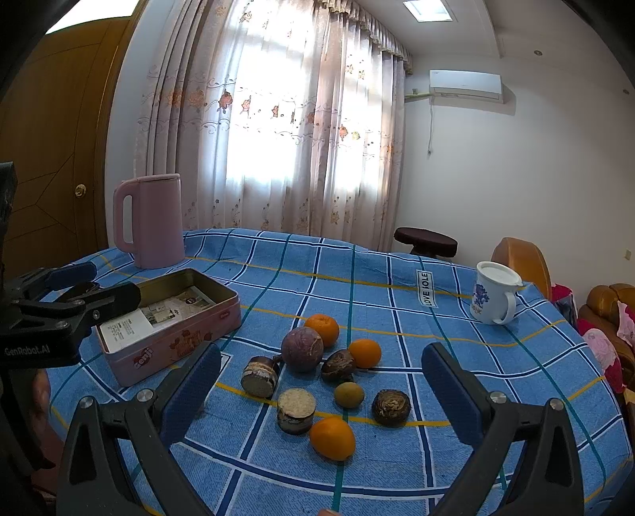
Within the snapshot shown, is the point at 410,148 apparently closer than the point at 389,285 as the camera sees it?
No

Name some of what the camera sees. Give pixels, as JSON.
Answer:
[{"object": "wooden door", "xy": [52, 159]}]

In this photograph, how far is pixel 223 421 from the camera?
180 mm

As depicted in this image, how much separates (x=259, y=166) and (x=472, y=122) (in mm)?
2165

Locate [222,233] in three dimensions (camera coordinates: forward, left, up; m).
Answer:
(0.579, 0.246, 0.100)

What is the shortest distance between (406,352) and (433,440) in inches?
5.45

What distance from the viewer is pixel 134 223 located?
429mm

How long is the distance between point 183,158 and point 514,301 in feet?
4.27

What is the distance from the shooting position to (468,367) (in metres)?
0.26

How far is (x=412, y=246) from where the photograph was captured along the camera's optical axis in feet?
7.38

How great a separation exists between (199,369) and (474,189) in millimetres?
2619

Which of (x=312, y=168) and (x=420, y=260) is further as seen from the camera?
(x=312, y=168)

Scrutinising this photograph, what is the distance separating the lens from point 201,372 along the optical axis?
0.278 ft

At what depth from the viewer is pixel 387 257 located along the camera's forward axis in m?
0.51

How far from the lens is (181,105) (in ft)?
2.66

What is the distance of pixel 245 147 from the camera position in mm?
1162

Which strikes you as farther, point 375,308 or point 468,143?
point 468,143

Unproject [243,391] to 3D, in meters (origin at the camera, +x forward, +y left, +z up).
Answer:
(0.220, 0.078, -0.121)
